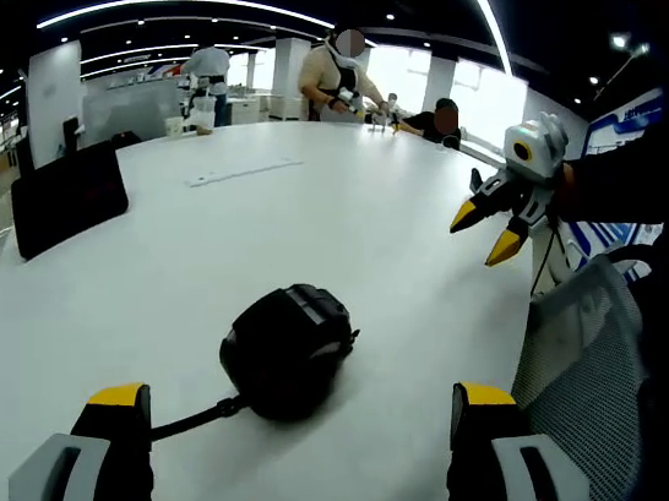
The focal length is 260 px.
How far from the camera would you say the tape measure located at column 289, row 346 is (cm)? -> I'd say 12.6 cm.
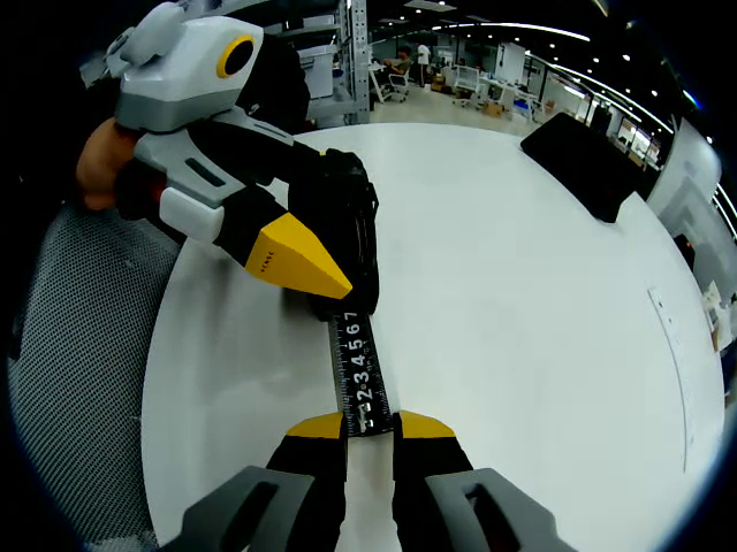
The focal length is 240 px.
How far from the camera would you say the short numbered blade located at column 355, row 368 is (cm)? -> I'd say 13.3 cm.
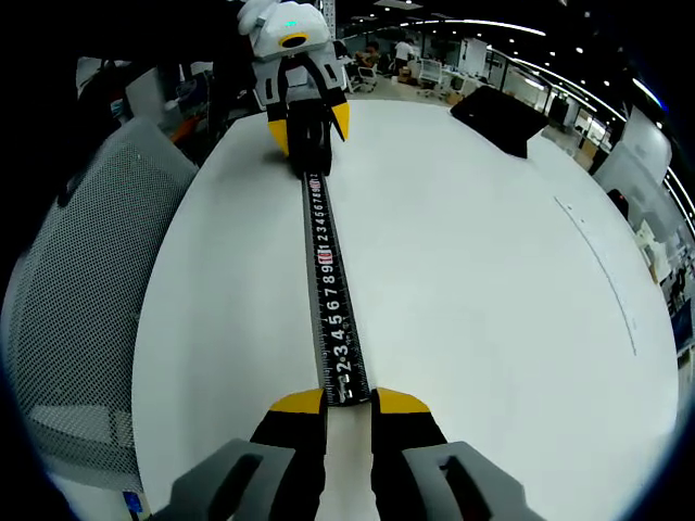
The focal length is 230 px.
How far from the camera would you say the numbered blade located at column 328, row 293 is (cm)? -> I'd say 15.5 cm.
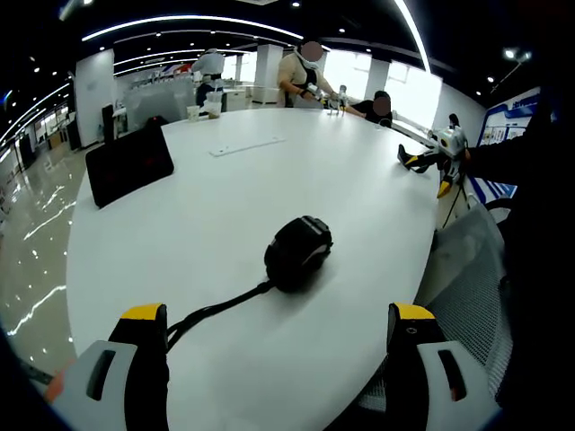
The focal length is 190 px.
How far from the camera would you say the tape measure located at column 300, row 253 is (cm)? -> I'd say 19.7 cm.
